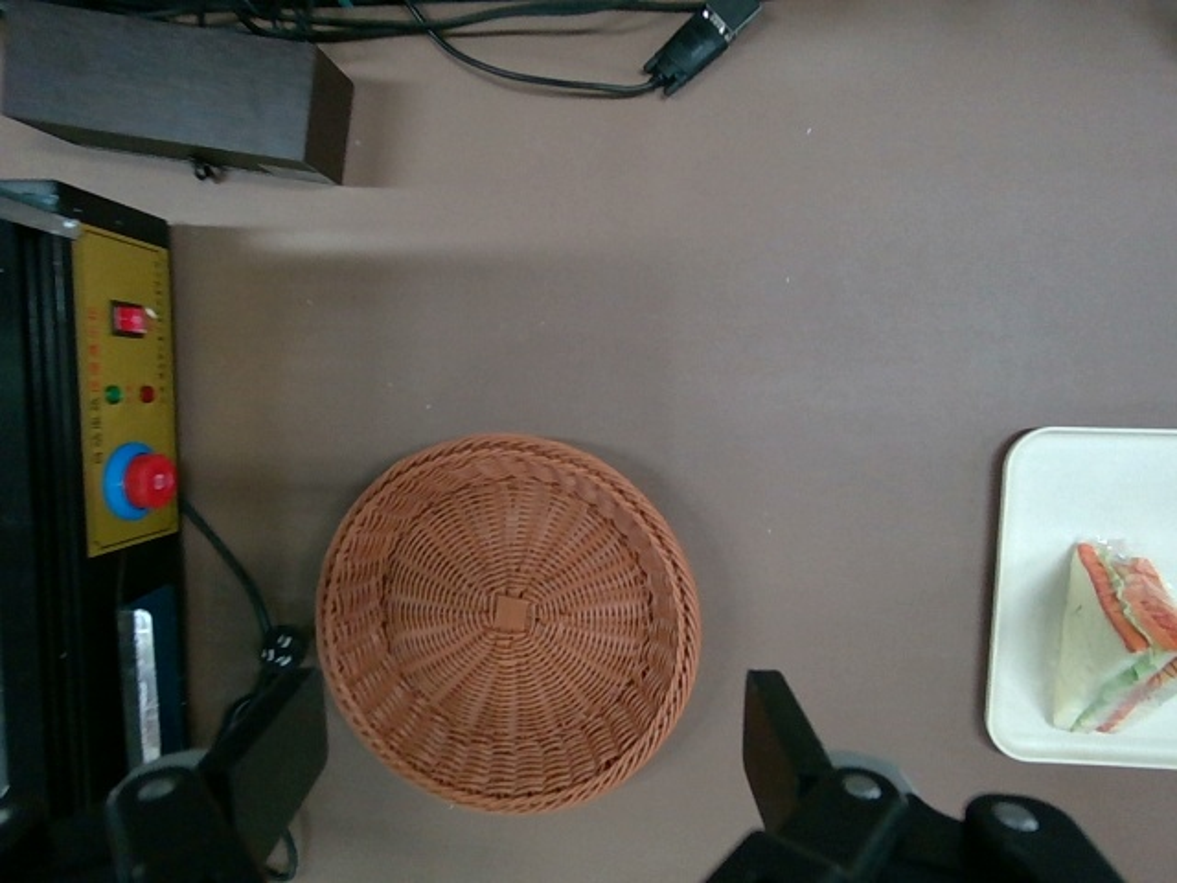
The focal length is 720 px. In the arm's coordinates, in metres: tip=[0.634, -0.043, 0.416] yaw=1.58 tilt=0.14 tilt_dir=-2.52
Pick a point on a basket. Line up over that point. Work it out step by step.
Basket: at (508, 602)
Going straight down, the gripper lands at: (614, 498)
Offset right in the image ≈ -0.088 m
Offset up in the image ≈ -0.088 m
Image right, in the arm's axes = (cos(yaw), sin(yaw)) = (cos(1.58), sin(1.58)) = (-0.009, 1.000)
Image up, in the arm's axes = (-sin(yaw), cos(yaw)) = (-1.000, -0.009)
Move = offset right · image right + offset up · image up = -0.088 · (-0.009, 1.000) + (-0.088) · (-1.000, -0.009) = (0.089, -0.087) m
Goal = tip + move = (0.634, -0.043) + (0.089, -0.087) = (0.723, -0.130) m
Length of the move = √(0.089² + (-0.087)²) = 0.124 m
Lined up before moving (within 0.02 m)? 0.124 ≥ 0.02, so no
